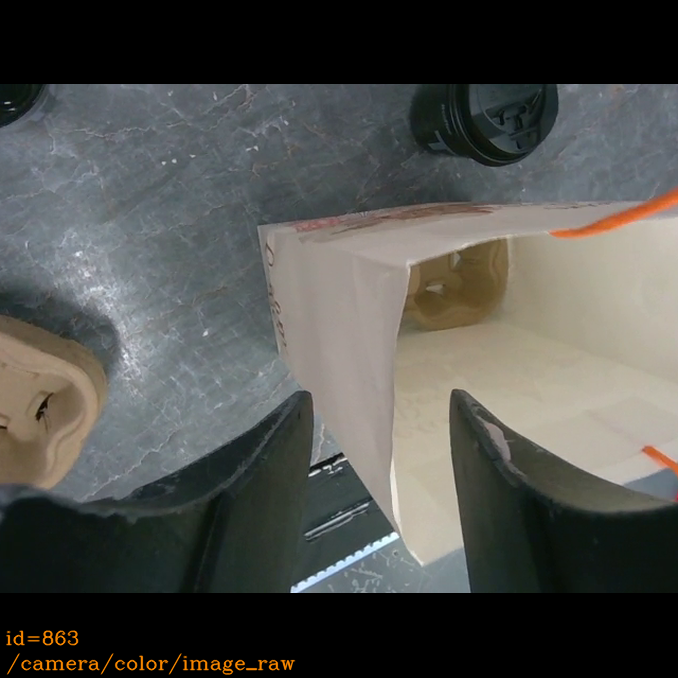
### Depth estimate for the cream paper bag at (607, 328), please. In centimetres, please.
Approximately 30.4 centimeters.

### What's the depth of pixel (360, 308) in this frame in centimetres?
Approximately 17.0 centimeters.

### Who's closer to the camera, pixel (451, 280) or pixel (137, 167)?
Pixel (137, 167).

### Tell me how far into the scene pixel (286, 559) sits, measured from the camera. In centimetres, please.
Approximately 10.9 centimeters.

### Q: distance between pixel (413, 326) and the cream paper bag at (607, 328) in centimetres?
Approximately 16.5 centimeters.

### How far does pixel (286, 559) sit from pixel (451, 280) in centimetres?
Approximately 37.0 centimeters.

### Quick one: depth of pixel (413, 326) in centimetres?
Approximately 41.8 centimeters.

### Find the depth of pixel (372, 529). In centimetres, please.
Approximately 49.3 centimeters.

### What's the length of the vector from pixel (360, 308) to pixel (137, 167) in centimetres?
Approximately 25.5 centimeters.

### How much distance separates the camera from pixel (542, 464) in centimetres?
Approximately 8.3 centimeters.

